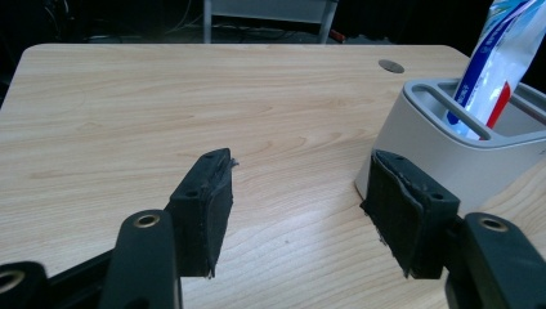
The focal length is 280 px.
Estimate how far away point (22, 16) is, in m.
1.049
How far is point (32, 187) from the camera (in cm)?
22.4
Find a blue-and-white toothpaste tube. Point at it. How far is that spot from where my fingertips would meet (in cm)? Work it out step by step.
Where the fingertips would meet: pixel (297, 173), depth ≈ 11.4 cm
Blue-and-white toothpaste tube: pixel (514, 28), depth ≈ 21.3 cm
Forward = object depth - fingertip depth = 21.3 - 11.4 = 9.9 cm
Right of the fingertips ≈ 17.5 cm
Down from the fingertips ≈ -10.4 cm
Straight-line distance = √(forward² + right² + down²) = √(9.9² + 17.5² + (-10.4)²) = 22.6 cm
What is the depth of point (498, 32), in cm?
21.6
